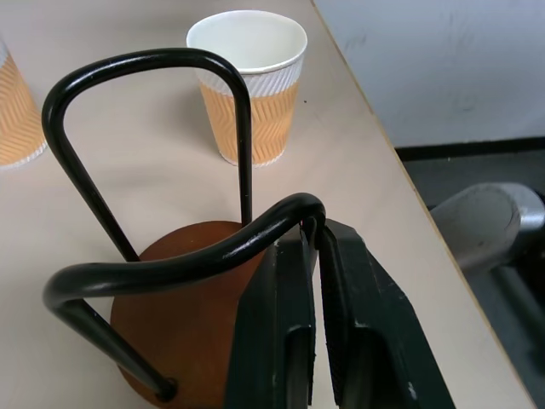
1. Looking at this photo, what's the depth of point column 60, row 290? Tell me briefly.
The camera is 7.1 centimetres from point column 60, row 290.
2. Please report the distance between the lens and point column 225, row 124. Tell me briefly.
Point column 225, row 124 sits about 22.0 centimetres away.
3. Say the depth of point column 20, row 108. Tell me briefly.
Approximately 22.8 centimetres.
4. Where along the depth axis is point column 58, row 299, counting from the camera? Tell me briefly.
Estimated at 7.2 centimetres.
